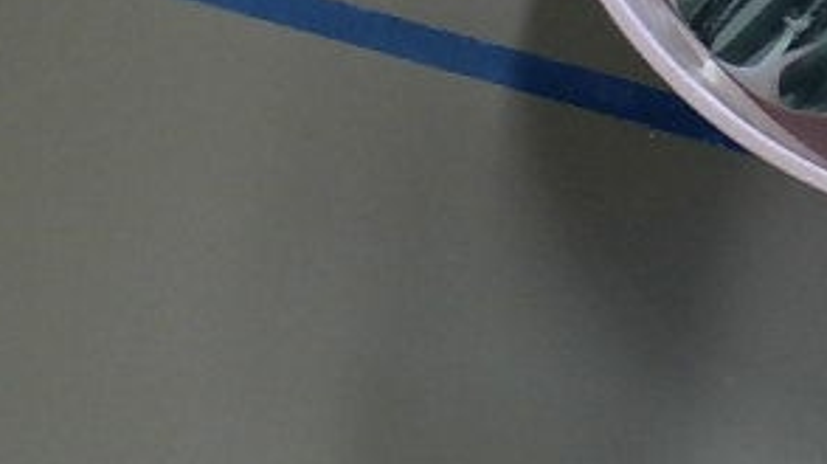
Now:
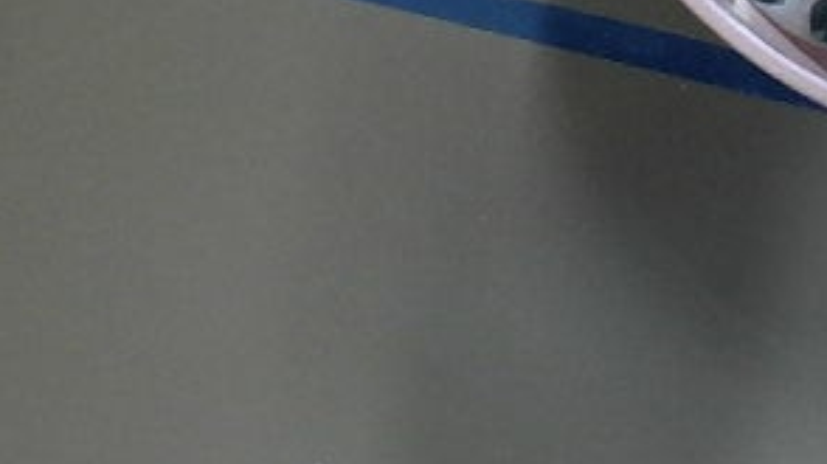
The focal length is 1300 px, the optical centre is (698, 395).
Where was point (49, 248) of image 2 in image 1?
[20, 272]
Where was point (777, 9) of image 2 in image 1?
[745, 72]
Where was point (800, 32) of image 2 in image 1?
[766, 95]
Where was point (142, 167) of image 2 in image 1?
[116, 195]
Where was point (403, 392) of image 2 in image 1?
[370, 422]
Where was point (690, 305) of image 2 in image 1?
[652, 345]
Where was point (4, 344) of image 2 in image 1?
out of view
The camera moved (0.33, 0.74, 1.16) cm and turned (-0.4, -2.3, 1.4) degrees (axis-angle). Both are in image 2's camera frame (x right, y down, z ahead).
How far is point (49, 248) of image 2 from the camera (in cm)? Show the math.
Match in image 1: (20, 272)
Lens distortion: small
Corrected for the turn = (20, 272) rotated by (0.4, 2.3, -1.4) degrees = (82, 281)
Parallax in x = 82 - 49 = 33 px
Pixels from centre = 82 - 698 = -616 px
Depth = (focal length * move right - pixels from centre * move ahead) / parallax = (1300 * 0.33 - (-616) * 1.16) / 33 = (429 - (-714.56)) / 33 = 1143.56 / 33 = 34.7 cm
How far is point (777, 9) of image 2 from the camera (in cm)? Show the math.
Match in image 1: (745, 72)
Lens distortion: small
Corrected for the turn = (745, 72) rotated by (0.4, 2.3, -1.4) degrees = (789, 60)
Parallax in y = 60 - 9 = 51 px
Pixels from centre = 60 - 395 = -335 px
Depth = (focal length * move down - pixels from centre * move ahead) / parallax = (1300 * 0.74 - (-335) * 1.16) / 51 = (962 - (-388.6)) / 51 = 1350.6 / 51 = 26.5 cm
